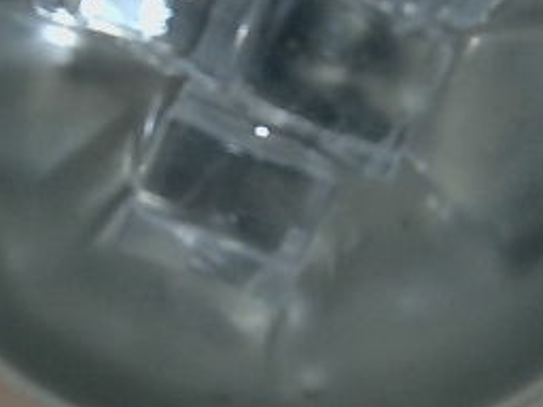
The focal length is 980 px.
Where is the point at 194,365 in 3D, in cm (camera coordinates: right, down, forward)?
(-0.9, 1.8, 11.0)

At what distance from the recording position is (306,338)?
0.114 metres

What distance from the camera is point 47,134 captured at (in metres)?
0.114

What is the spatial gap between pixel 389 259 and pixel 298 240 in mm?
11

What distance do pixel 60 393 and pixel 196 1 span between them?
4.9 centimetres

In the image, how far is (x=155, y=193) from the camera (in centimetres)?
11.3

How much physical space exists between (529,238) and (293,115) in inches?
1.24

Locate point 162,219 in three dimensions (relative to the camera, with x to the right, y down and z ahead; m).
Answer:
(-0.013, 0.002, 0.113)

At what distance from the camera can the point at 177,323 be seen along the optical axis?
0.111 meters

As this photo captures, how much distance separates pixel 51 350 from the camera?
0.108 metres

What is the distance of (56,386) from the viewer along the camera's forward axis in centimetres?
10.7

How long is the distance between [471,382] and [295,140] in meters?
0.036

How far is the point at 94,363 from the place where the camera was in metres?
0.109

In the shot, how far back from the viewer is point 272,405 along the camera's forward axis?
0.344 ft

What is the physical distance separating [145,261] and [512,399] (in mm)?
51

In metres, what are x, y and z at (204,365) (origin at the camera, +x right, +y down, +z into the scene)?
(-0.008, 0.018, 0.110)

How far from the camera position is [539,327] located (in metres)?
0.123
